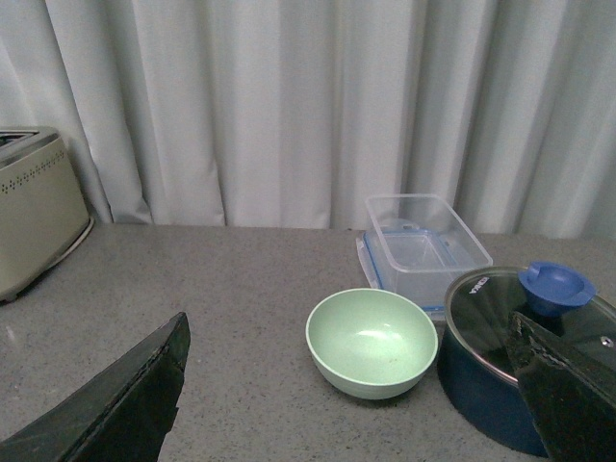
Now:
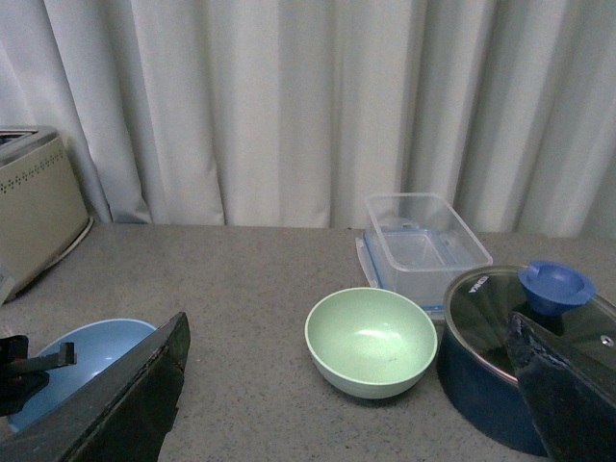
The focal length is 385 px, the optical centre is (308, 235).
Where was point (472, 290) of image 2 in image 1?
[472, 291]
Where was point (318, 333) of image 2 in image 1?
[318, 334]
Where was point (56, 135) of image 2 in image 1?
[57, 136]
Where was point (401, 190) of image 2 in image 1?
[402, 191]
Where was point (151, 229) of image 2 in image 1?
[152, 230]
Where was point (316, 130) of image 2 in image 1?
[316, 131]
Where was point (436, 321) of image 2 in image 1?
[436, 322]
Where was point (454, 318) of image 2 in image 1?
[455, 319]
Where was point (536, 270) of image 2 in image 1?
[536, 272]
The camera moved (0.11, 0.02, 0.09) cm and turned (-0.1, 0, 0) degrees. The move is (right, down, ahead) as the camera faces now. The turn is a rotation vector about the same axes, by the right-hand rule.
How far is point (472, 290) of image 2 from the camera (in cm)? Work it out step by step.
Match in image 1: (472, 291)
Lens distortion: small
With the camera's turn undone = (472, 291) rotated by (0.1, 0, 0) degrees = (472, 290)
Disparity in x = 472 - 472 = 0 px, too small to triangulate
Depth ≈ 40.1 cm
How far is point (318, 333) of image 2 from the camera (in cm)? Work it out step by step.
Match in image 1: (318, 334)
Lens distortion: small
With the camera's turn undone = (318, 334) rotated by (0.1, 0, 0) degrees = (318, 333)
Disparity in x = 318 - 318 = 0 px, too small to triangulate
Depth ≈ 40.9 cm
